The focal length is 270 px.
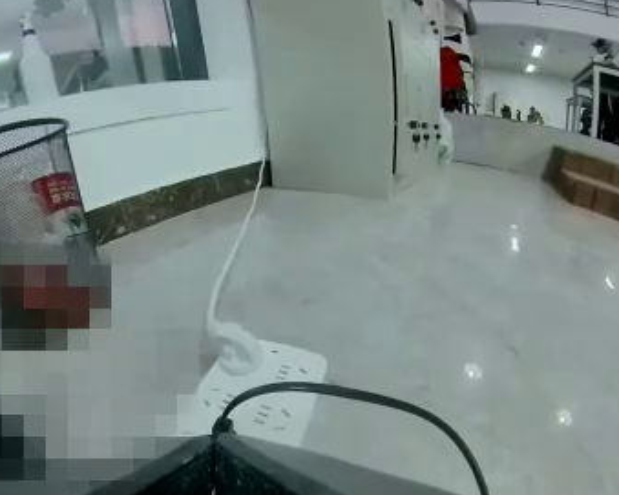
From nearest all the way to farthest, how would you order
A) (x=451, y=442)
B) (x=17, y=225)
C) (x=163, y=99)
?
1. (x=451, y=442)
2. (x=17, y=225)
3. (x=163, y=99)

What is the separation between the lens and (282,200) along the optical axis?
83.9cm

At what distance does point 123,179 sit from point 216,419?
65.5 centimetres

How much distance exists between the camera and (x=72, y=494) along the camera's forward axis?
0.314 ft

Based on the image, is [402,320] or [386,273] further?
[386,273]

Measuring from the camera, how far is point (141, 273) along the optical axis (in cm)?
41.8

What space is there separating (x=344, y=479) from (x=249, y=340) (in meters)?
0.119

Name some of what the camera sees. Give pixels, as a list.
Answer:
- plug (218, 431)

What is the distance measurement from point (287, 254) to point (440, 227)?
0.354m

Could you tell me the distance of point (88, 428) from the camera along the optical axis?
0.487 feet

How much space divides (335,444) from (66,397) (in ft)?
0.842

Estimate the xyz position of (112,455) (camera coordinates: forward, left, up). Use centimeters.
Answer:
(13.2, 14.0, -15.7)

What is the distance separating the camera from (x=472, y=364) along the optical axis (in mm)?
255

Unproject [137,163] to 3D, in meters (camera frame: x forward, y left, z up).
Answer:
(0.610, 0.418, 0.234)

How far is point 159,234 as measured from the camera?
60.0cm

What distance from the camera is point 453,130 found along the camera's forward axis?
1724 mm

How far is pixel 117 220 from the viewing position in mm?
581

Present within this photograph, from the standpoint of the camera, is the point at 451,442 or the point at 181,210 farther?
the point at 181,210
